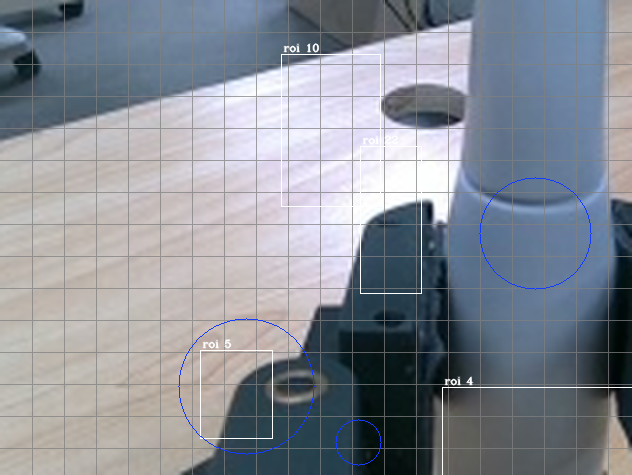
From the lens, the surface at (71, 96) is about 163 cm away.
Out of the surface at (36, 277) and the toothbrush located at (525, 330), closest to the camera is the toothbrush located at (525, 330).
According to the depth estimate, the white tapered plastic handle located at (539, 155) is 8 cm from the camera.
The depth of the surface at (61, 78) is 170 cm.
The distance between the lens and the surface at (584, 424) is 9 cm.
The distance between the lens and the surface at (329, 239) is 32 cm.
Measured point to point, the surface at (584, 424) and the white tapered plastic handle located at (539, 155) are 4 cm apart.
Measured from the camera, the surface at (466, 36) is 47 cm away.
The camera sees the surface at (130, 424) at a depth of 25 cm.
